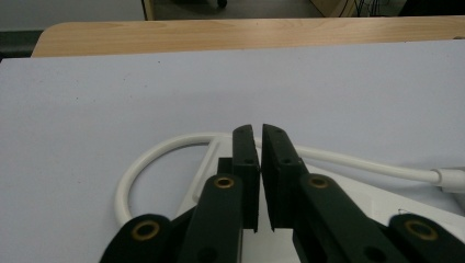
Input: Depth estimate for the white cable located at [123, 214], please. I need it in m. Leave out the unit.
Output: 0.125
